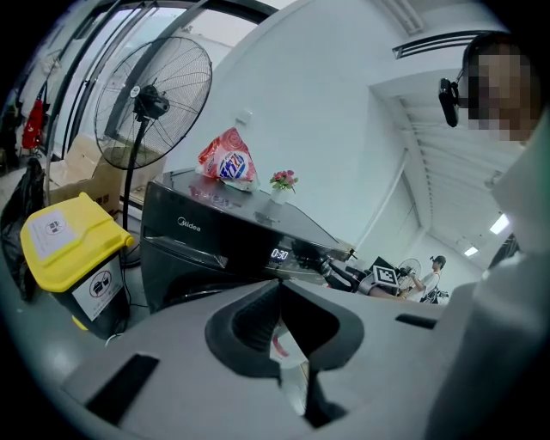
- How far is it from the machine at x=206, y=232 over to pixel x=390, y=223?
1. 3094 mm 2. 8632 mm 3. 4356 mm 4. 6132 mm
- 1
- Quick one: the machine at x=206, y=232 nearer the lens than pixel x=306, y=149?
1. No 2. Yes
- 2
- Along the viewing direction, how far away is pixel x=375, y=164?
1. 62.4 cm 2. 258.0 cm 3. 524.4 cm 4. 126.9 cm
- 4
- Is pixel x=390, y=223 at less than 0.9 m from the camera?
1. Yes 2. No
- 2
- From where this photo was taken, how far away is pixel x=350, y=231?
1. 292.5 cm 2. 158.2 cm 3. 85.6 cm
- 2
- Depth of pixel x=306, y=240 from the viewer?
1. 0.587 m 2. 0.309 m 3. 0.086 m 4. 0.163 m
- 2
